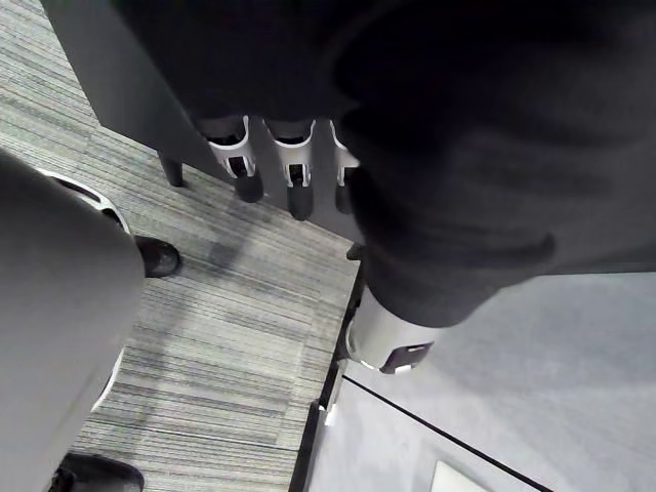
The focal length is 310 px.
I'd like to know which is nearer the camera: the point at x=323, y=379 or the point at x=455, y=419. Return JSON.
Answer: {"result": "point at x=455, y=419"}
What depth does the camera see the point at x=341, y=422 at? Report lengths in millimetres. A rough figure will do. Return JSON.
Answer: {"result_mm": 644}
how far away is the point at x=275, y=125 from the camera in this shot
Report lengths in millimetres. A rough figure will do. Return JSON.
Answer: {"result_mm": 108}
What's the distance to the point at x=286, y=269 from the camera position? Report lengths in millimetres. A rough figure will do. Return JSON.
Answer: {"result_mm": 687}
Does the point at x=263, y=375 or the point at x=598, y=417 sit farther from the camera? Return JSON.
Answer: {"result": "point at x=263, y=375"}
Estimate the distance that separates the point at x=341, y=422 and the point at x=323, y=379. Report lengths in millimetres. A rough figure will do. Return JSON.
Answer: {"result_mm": 105}
